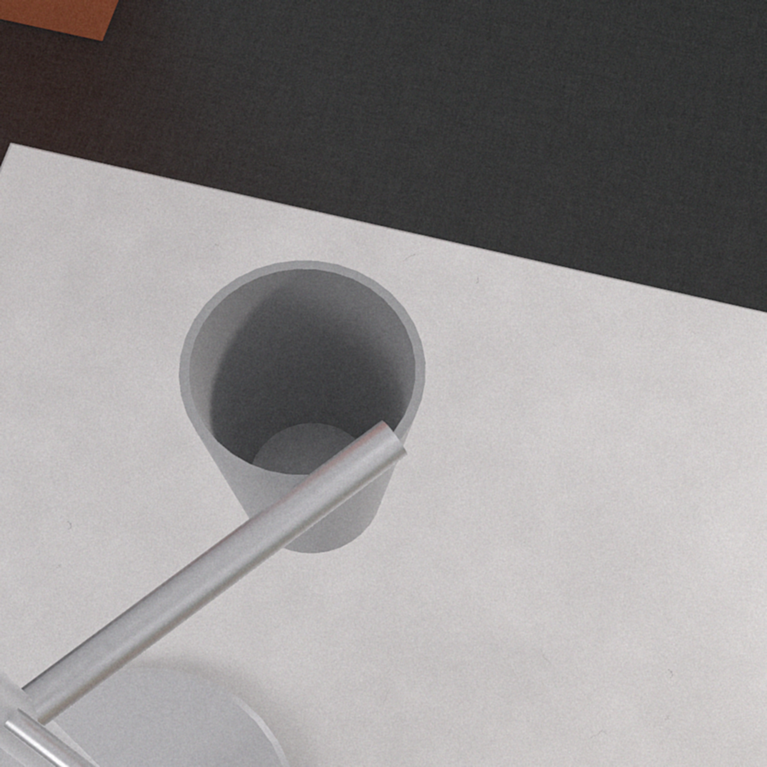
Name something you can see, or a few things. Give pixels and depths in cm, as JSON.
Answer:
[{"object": "cup", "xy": [300, 383], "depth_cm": 49.9}]

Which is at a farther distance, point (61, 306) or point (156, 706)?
point (61, 306)

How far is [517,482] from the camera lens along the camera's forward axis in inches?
27.28

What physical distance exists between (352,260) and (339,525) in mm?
290

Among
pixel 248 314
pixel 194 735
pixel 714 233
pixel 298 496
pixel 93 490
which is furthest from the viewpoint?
pixel 714 233

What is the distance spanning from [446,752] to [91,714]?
0.157 metres

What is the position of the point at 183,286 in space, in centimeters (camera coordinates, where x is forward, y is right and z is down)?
(73.2, -10.1, -4.9)

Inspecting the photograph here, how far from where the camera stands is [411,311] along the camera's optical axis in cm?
72.9

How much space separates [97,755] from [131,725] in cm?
1.9

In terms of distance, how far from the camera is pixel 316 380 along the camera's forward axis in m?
0.497

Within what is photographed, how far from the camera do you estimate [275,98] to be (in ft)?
5.071

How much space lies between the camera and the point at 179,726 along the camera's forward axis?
630 mm

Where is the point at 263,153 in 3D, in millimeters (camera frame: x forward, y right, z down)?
(1518, -126, -243)

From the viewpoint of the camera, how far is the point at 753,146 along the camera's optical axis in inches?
60.31

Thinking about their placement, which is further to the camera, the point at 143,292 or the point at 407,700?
the point at 143,292

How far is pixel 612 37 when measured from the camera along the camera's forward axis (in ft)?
5.204

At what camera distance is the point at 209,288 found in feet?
2.402

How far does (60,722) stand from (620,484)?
0.923 ft
